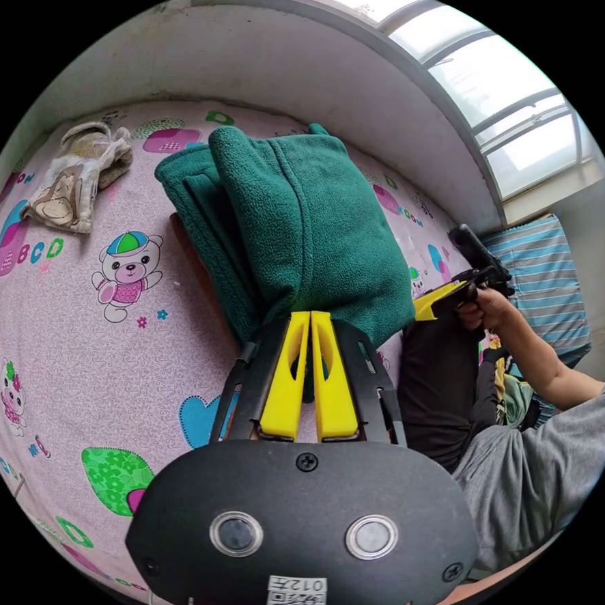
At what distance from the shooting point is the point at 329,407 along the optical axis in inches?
2.65

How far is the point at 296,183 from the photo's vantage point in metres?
0.158

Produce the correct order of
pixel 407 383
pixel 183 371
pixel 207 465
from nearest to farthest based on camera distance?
pixel 207 465 → pixel 183 371 → pixel 407 383

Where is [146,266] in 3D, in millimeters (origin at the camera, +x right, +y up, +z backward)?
(-216, 54, -215)

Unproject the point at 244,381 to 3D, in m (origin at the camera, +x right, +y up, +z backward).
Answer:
(-0.025, -0.034, -0.077)

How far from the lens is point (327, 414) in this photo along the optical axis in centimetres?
6.5

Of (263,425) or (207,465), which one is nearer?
(207,465)

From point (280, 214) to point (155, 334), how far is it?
20.7 centimetres

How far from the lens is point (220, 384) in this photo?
0.220 m

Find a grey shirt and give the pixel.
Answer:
(538, 462)

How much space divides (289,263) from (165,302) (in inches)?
7.28

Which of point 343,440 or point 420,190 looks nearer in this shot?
point 343,440

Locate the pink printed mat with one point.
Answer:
[74,365]

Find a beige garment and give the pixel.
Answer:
[74, 181]

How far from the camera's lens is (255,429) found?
0.060 metres

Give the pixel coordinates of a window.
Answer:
[503, 99]

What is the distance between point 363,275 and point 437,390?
0.280 metres

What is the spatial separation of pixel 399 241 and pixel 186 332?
0.628 metres

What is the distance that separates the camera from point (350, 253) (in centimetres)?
18.0

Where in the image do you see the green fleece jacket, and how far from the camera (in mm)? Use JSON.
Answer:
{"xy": [312, 216], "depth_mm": 160}

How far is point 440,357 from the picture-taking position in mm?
301

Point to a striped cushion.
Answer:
[544, 285]

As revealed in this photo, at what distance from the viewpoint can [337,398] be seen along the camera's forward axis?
0.232 feet
